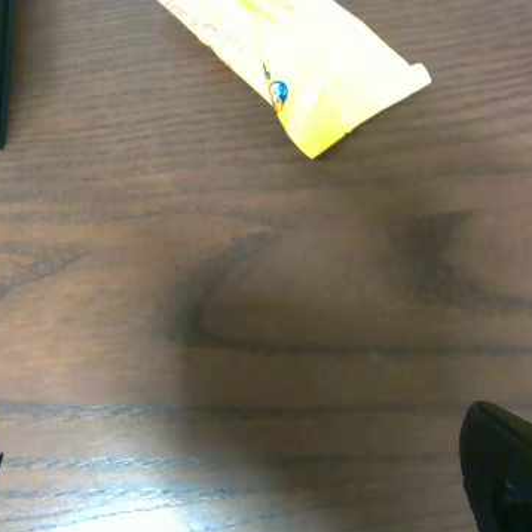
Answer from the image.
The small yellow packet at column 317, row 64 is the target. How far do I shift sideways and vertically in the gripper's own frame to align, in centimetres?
Right by 3.8 cm; up by 6.5 cm
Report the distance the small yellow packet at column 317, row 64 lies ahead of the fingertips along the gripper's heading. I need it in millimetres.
132 mm
